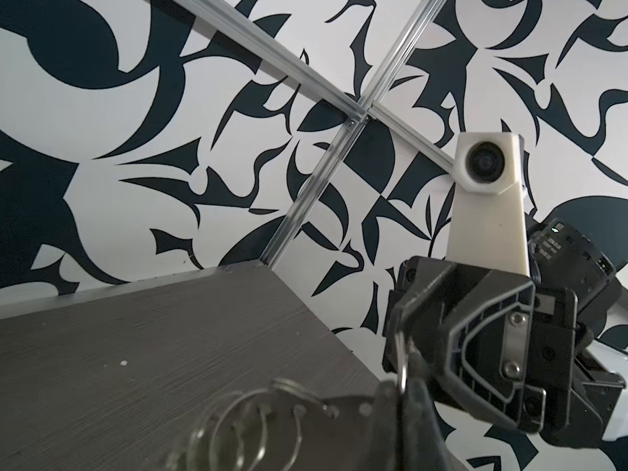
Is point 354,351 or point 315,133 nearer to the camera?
point 315,133

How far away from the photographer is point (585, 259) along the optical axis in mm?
205

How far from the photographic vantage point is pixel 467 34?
698 mm

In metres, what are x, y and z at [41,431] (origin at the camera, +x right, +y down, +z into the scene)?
(-0.252, 0.173, 0.424)

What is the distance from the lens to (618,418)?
0.794ft

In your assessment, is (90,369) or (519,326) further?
(90,369)

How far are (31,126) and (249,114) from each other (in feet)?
0.89

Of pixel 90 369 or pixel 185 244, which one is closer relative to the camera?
pixel 90 369

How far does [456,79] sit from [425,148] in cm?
16.7

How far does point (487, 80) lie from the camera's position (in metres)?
0.68

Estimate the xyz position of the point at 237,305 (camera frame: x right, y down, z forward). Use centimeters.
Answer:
(-13.5, 12.2, 72.8)

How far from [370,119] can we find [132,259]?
0.54 meters

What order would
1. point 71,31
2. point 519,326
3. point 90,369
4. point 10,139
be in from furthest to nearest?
point 90,369, point 10,139, point 71,31, point 519,326

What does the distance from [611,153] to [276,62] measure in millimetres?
655

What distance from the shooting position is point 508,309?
0.466 feet

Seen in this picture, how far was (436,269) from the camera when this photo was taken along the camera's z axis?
6.39 inches

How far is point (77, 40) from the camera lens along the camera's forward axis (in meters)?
0.39

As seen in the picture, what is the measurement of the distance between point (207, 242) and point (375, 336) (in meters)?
0.42

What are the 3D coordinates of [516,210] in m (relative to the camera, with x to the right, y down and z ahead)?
(0.109, -0.012, 0.167)

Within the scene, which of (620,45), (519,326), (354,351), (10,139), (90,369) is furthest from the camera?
(354,351)

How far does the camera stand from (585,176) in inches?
23.47

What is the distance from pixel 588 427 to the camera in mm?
234

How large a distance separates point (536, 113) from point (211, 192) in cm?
66.7
